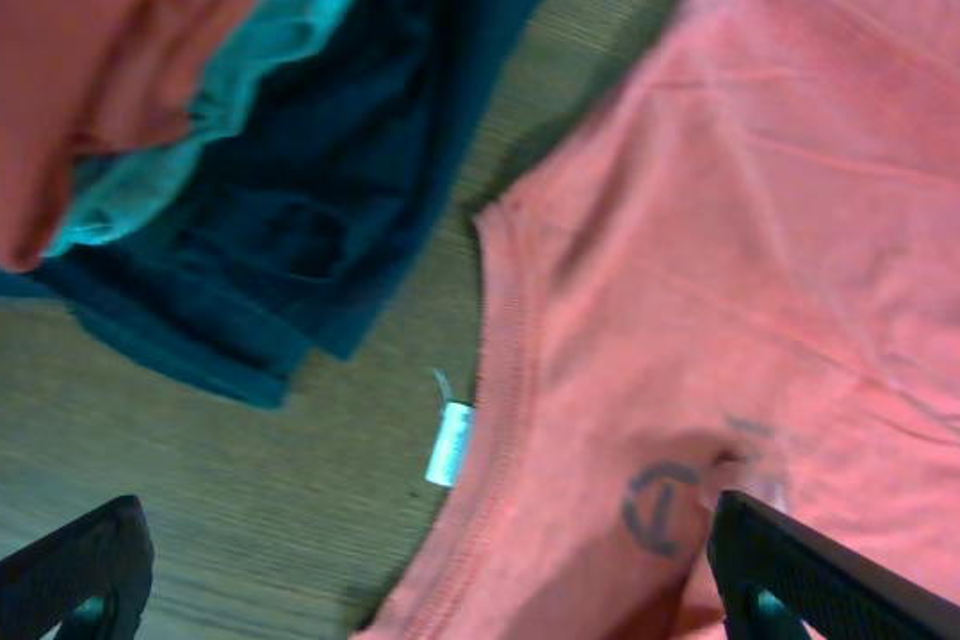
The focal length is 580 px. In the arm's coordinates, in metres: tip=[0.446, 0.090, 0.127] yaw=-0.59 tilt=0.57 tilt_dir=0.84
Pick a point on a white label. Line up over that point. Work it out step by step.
White label: pixel (451, 446)
Going straight down, the gripper lands at: (400, 442)
Error right in the picture ≈ 0.021 m
Error up in the picture ≈ -0.002 m
Picture right, in the arm's axes = (cos(yaw), sin(yaw)) = (cos(-0.59), sin(-0.59)) = (0.831, -0.556)
Picture up, in the arm's axes = (-sin(yaw), cos(yaw)) = (0.556, 0.831)
Move = error right · picture right + error up · picture up = 0.021 · (0.831, -0.556) + (-0.002) · (0.556, 0.831) = (0.016, -0.013) m
Goal = tip + move = (0.446, 0.090) + (0.016, -0.013) = (0.462, 0.077) m
Distance to move = √(0.016² + (-0.013)²) = 0.021 m
Lined up before moving (within 0.02 m)? 0.021 ≥ 0.02, so no
